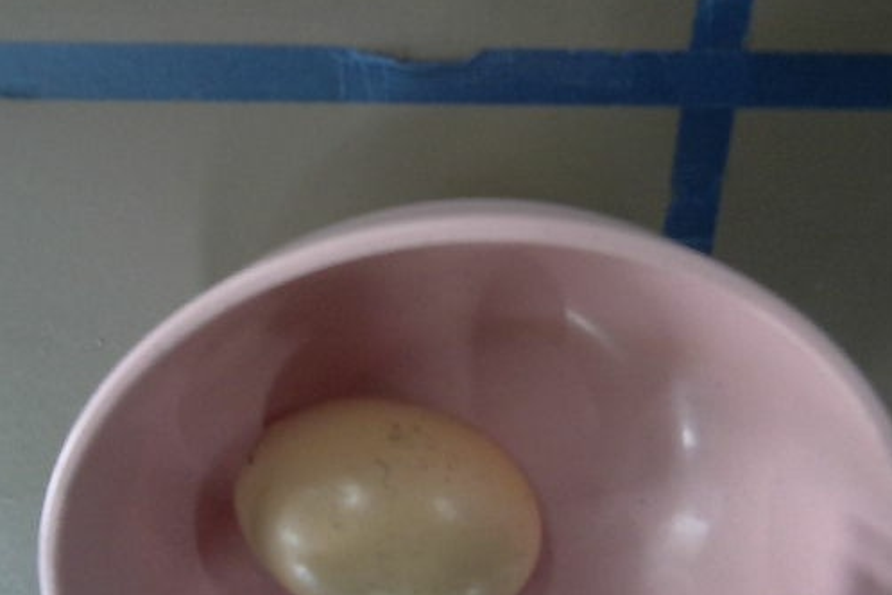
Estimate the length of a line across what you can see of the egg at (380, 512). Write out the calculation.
Real span ≈ 5.8 cm
Endpoints: (243, 467), (534, 564)
Span in the image = √((534 − 243)² + (564 − 467)²) = 307 px
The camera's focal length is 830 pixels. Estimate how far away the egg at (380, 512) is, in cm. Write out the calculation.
Depth = focal length × real span ÷ span in the image = 830 × 5.8 ÷ 307 = 15.7 cm
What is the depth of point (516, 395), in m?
0.166
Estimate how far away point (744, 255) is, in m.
0.160
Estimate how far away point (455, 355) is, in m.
0.161
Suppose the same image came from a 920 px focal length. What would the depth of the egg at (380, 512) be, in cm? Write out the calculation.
Depth = focal length × real span ÷ span in the image = 920 × 5.8 ÷ 307 = 17.4 cm
